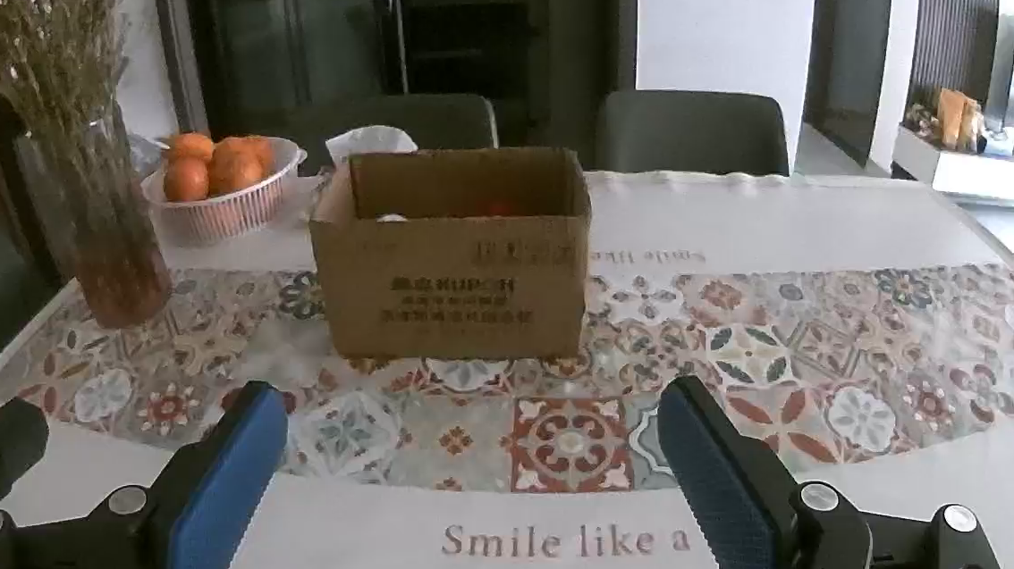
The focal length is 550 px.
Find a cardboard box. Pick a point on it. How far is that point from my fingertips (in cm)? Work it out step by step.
Where the fingertips would meet: at (474, 387), depth ≈ 12.9 cm
Cardboard box: at (459, 280), depth ≈ 45.9 cm
Ahead = object depth - fingertip depth = 45.9 - 12.9 = 33.0 cm
Right of the fingertips ≈ -1.0 cm
Down from the fingertips ≈ 0.1 cm
Total distance = √(ahead² + right² + down²) = √(33.0² + (-1.0)² + 0.1²) = 33.0 cm
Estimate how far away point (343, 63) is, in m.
1.753
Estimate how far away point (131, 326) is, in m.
0.563
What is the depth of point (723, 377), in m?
0.457
